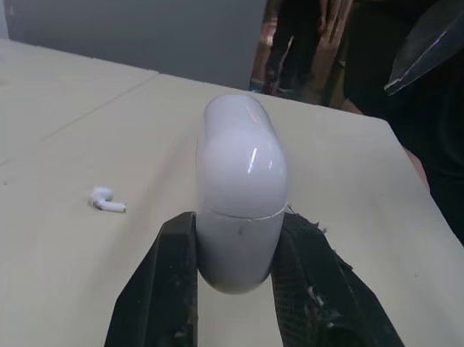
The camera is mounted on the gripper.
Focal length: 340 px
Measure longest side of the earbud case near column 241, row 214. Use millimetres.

51 millimetres

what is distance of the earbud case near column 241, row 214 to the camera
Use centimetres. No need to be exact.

7 centimetres

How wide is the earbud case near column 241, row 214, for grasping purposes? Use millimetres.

19 millimetres

